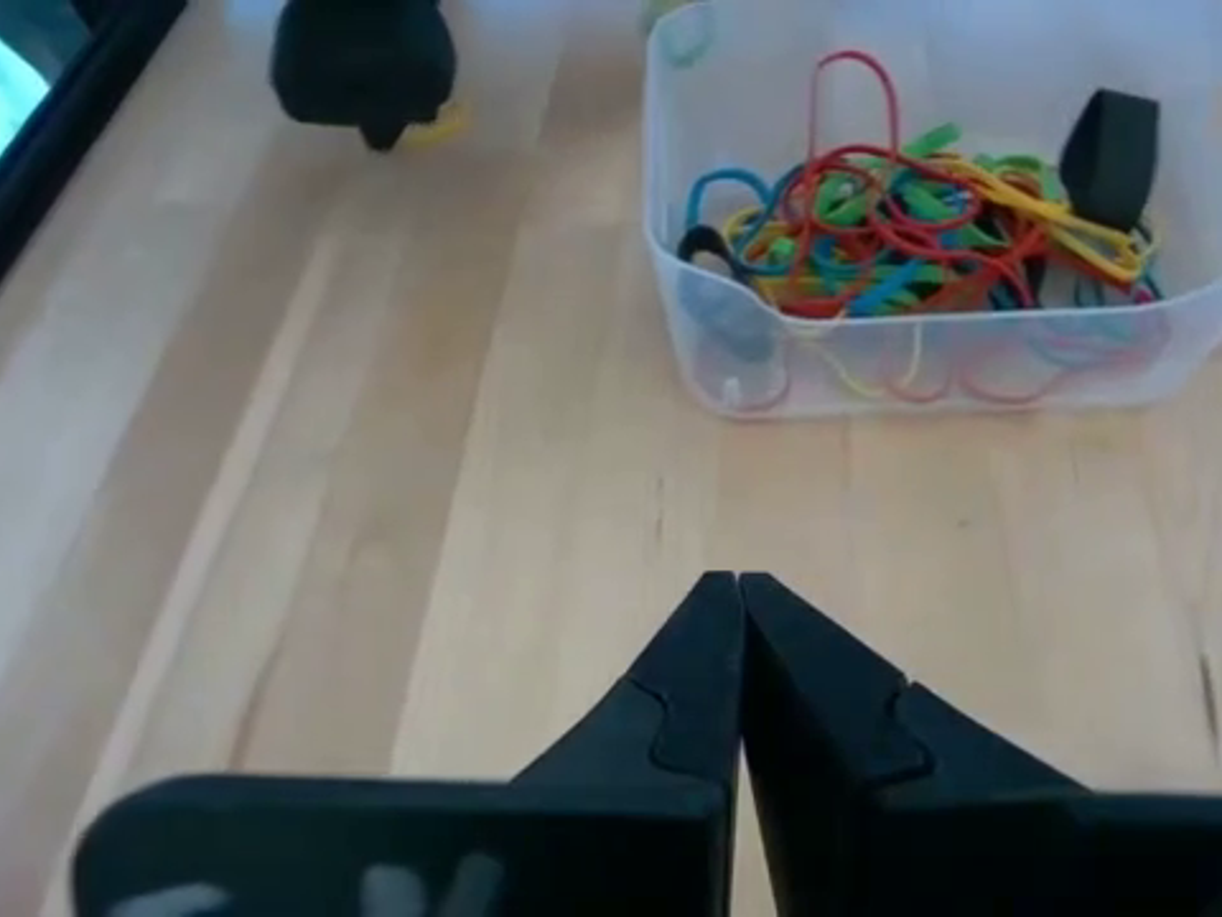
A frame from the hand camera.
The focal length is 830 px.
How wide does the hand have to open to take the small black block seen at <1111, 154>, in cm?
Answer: 3
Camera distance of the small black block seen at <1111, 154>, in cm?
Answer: 30
